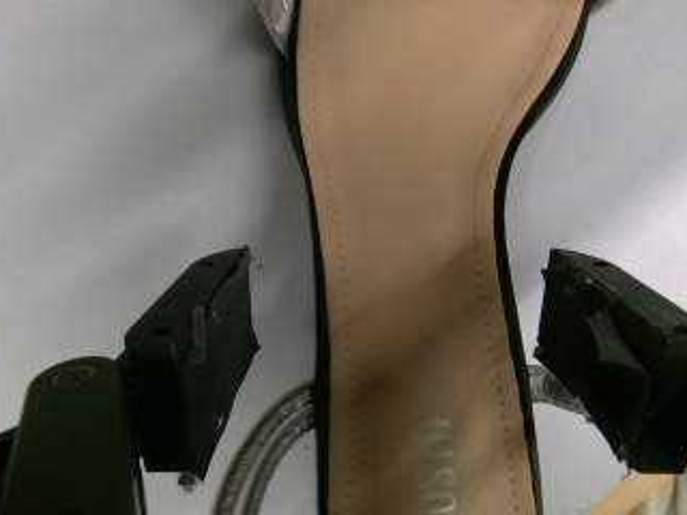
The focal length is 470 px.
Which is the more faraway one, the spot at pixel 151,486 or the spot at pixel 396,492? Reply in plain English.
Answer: Farther: the spot at pixel 151,486
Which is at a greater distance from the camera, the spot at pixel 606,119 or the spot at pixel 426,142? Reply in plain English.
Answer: The spot at pixel 606,119 is more distant.
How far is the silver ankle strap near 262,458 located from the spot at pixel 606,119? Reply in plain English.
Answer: ~15.9 cm
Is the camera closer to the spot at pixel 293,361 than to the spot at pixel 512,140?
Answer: no
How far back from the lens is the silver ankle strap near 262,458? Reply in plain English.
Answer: About 15.6 cm from the camera.
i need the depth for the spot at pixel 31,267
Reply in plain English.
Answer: Roughly 14.3 cm from the viewpoint.
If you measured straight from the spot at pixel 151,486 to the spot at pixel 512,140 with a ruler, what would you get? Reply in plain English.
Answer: I get 15.5 cm.
